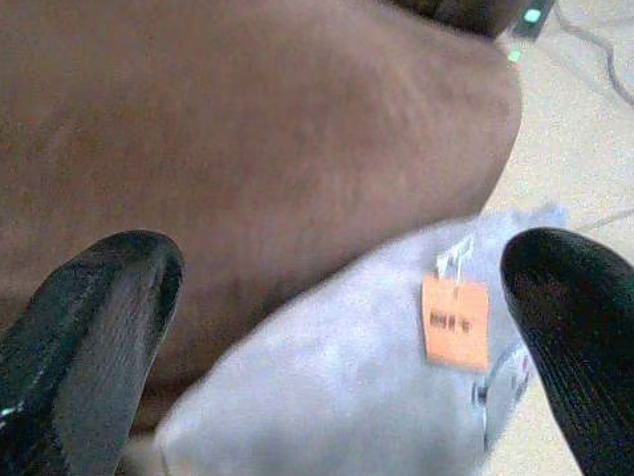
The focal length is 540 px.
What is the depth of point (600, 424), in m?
0.075
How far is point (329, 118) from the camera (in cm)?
40.8
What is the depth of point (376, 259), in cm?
35.5
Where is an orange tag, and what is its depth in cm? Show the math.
Location: (455, 309)
Opposite edges: (454, 281), (454, 365)
Size in the image = 365 - 281 = 84 px
Real size ≈ 4.9 cm
Depth = focal length × real size / size in the image = 540 × 4.9 / 84 = 31.5 cm
